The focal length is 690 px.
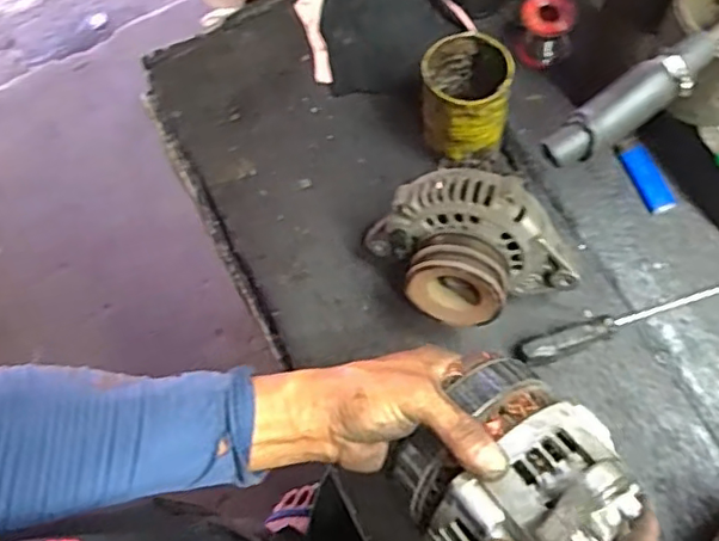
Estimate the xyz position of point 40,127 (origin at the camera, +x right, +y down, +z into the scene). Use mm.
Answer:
(-825, -373, 1820)

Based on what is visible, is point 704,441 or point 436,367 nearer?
point 436,367

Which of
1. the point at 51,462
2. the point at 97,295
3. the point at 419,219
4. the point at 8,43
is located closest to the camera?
the point at 51,462

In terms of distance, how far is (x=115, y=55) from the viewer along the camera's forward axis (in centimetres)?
185.9

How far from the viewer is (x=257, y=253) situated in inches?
26.21

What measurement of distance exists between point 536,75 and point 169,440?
499mm

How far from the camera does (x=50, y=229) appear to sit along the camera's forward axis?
1761 mm

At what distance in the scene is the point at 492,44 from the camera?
1.950ft

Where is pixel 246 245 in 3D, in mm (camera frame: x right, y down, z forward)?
(-109, -25, 674)

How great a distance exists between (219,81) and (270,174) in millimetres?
126

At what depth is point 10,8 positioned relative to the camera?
2.40 metres

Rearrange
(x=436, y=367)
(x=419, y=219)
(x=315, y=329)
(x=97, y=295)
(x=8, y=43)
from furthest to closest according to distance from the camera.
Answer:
(x=8, y=43) > (x=97, y=295) > (x=315, y=329) > (x=419, y=219) > (x=436, y=367)

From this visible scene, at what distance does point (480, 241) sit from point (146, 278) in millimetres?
1288

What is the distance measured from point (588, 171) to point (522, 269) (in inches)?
5.96

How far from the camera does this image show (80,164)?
177.5cm

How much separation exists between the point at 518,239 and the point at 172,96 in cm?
41.3

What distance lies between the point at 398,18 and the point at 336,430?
1.597ft

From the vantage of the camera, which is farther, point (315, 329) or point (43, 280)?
point (43, 280)

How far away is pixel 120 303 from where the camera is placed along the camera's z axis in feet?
5.42

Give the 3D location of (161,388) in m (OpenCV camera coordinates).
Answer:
(-0.119, 0.071, 0.428)

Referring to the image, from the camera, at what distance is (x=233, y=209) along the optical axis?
0.69 meters

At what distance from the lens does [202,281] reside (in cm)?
163.4

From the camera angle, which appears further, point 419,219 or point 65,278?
point 65,278
